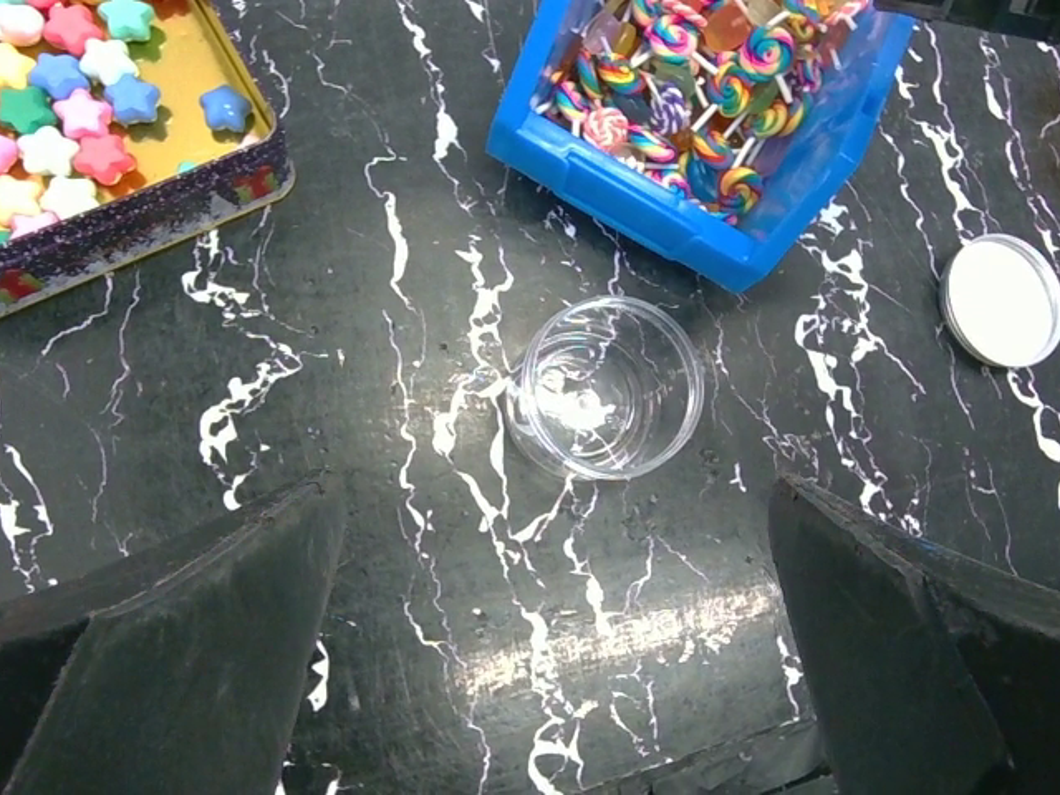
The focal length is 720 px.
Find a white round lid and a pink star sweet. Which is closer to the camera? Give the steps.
White round lid: at (999, 298), depth ≈ 44.6 cm
Pink star sweet: at (83, 115), depth ≈ 32.7 cm
Depths: 32.7 < 44.6
Closer to the camera: pink star sweet
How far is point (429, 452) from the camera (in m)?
0.357
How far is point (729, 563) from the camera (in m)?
0.383
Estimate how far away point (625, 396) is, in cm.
38.5
